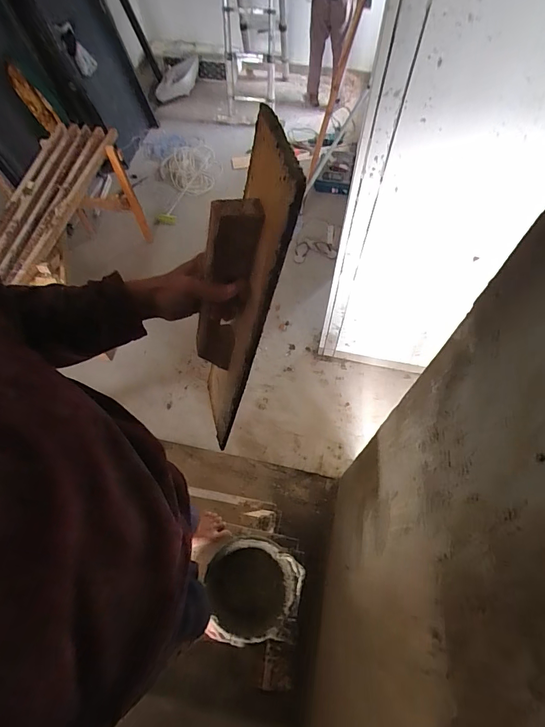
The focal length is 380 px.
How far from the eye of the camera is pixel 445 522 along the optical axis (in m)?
0.679

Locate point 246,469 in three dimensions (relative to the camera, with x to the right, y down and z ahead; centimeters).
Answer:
(-15.6, 62.7, 226.5)

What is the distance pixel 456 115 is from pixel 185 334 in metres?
1.838

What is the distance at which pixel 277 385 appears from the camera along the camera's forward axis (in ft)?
8.219

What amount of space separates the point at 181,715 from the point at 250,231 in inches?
79.54

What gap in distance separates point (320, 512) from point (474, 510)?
1.706 meters

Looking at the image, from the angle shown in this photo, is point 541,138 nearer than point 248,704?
Yes

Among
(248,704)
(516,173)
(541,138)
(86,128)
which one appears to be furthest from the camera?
(86,128)

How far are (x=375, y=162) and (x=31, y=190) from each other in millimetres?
1829

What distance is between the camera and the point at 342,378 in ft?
8.178

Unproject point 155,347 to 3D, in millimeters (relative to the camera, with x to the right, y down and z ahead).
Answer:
(-766, -108, 2520)

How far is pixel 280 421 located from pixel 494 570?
75.20 inches

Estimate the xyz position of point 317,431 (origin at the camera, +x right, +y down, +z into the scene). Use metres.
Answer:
(0.276, 0.414, 2.348)

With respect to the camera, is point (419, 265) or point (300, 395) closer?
point (419, 265)

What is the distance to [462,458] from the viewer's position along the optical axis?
653 millimetres

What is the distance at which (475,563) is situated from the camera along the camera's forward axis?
530 mm

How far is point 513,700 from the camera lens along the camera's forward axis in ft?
1.365

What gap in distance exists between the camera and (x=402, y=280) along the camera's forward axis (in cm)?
184.2

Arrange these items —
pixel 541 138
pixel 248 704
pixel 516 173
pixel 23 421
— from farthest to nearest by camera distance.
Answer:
pixel 248 704
pixel 516 173
pixel 541 138
pixel 23 421

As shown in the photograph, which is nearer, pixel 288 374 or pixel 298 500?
pixel 298 500

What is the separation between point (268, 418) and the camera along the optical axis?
2395mm

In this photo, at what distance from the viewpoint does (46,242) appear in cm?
195.1

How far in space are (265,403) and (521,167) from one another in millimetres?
1671
